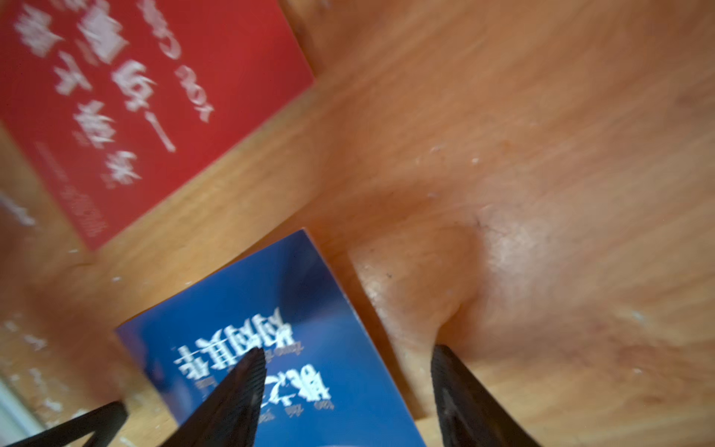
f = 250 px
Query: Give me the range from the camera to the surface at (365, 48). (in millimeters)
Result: 74 mm.
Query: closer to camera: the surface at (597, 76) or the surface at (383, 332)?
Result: The surface at (597, 76).
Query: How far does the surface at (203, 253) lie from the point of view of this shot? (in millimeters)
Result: 110 mm.
